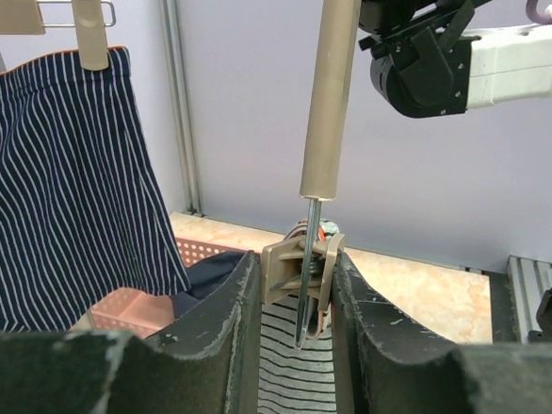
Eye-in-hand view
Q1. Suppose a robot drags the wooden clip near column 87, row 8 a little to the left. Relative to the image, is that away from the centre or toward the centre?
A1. away from the centre

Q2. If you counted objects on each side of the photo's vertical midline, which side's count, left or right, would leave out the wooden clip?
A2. right

